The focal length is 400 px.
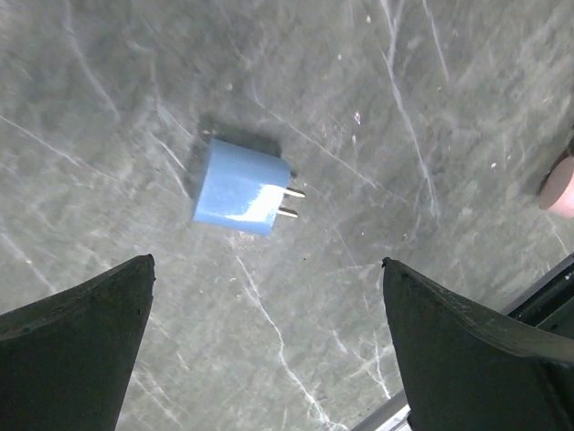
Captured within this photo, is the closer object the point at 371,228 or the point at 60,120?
the point at 60,120

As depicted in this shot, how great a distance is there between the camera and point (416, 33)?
0.687 feet

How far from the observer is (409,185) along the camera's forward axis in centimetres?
25.0

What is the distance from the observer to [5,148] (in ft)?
0.641

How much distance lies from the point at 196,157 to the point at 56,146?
7.0cm

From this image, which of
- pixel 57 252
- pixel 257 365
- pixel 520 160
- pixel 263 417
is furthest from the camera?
pixel 263 417

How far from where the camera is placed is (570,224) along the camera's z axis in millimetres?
292

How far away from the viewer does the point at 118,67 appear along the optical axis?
0.189 meters

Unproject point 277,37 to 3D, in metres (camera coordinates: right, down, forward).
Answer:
(-0.005, -0.089, 0.197)

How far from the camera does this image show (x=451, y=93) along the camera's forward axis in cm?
22.8

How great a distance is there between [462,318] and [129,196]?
18.5cm

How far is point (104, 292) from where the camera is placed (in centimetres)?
10.8

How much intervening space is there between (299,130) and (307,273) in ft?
0.318

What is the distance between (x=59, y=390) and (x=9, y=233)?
167mm

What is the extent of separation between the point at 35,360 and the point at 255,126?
16.1 centimetres

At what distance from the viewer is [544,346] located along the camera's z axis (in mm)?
69

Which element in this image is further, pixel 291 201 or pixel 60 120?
pixel 291 201

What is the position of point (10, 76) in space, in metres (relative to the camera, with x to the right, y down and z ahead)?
(-0.130, -0.065, 0.182)

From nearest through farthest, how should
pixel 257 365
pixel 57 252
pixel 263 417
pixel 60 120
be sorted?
1. pixel 60 120
2. pixel 57 252
3. pixel 257 365
4. pixel 263 417

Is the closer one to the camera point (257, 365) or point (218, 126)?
point (218, 126)

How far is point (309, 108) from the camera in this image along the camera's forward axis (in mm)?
216

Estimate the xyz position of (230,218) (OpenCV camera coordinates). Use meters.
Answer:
(-0.029, 0.001, 0.205)

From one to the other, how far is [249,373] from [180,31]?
9.25 inches
